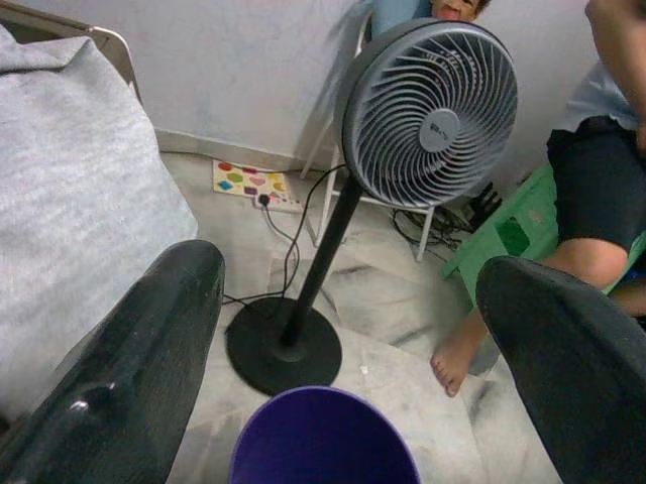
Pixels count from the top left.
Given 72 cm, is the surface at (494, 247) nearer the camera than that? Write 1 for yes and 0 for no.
0
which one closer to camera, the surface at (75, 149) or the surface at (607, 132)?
surface at (75, 149)
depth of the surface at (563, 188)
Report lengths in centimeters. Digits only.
98.6
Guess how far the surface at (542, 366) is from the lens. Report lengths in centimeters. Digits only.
7.8
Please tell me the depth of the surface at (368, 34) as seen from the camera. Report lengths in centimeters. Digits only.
127.4
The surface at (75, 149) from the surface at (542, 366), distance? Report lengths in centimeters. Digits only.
20.6
